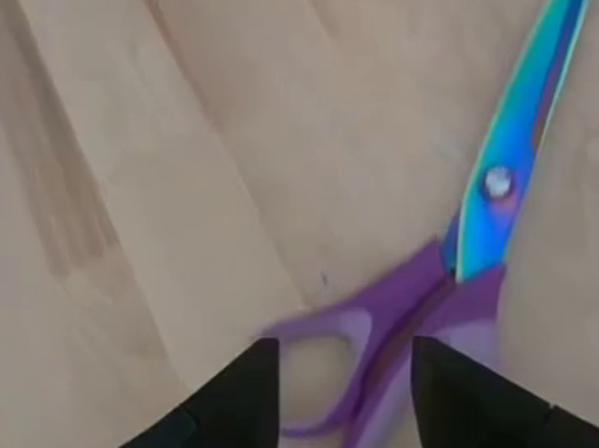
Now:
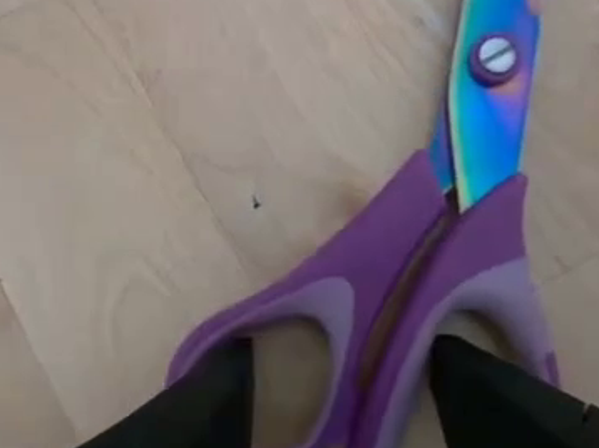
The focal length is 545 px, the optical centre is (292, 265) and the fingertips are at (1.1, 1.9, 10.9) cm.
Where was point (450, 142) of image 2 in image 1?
[457, 237]
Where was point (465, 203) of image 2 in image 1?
[460, 276]
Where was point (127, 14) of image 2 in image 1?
[244, 147]
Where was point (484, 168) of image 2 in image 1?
[477, 255]
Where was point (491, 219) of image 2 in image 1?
[477, 289]
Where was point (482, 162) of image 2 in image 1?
[477, 252]
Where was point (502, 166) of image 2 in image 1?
[492, 255]
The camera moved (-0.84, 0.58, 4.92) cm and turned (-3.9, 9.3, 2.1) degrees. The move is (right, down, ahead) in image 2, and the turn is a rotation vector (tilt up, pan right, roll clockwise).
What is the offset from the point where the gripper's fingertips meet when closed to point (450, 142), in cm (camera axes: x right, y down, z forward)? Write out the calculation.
In image 1: (457, 237)
Lens distortion: small
Without the rotation = (457, 237) rotated by (3.9, -9.3, -2.1) degrees = (363, 197)
Parallax in x = 363 - 450 = -87 px
Pixels from centre = 363 - 292 = 71 px
Depth = (focal length × move right - pixels from centre × move ahead) / parallax = (545 × (-0.84) - 71 × 4.92) / (-87) = (-457.8 - 349.32) / (-87) = -807.12 / (-87) = 9.3 cm
Right of the camera = (x - centre x) × depth / focal length = (450 - 292) × 9.3 / 545 = 2.7 cm
Down from the camera = (y - centre y) × depth / focal length = (142 - 265) × 9.3 / 545 = -2.1 cm
Offset = (right, down, depth) - fingertips = (2.7, -2.1, 9.3) - (1.1, 1.9, 10.9) = (1.6, -4.0, -1.6) cm
Between the fingers? no
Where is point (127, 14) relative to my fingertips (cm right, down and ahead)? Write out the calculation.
In image 1: (244, 147)
Lens distortion: small
Without the rotation = (244, 147) rotated by (3.9, -9.3, -2.1) degrees = (146, 107)
Parallax in y = 107 - 14 = 93 px
Pixels from centre = 107 - 265 = -158 px
Depth = (focal length × move down - pixels from centre × move ahead) / parallax = (545 × 0.58 - (-158) × 4.92) / 93 = (316.1 - (-777.36)) / 93 = 1093.46 / 93 = 11.8 cm
Right of the camera = (x - centre x) × depth / focal length = (127 - 292) × 11.8 / 545 = -3.6 cm
Down from the camera = (y - centre y) × depth / focal length = (14 - 265) × 11.8 / 545 = -5.4 cm
Offset = (right, down, depth) - fingertips = (-3.6, -5.4, 11.8) - (1.1, 1.9, 10.9) = (-4.7, -7.3, 0.9) cm
Between the fingers? no
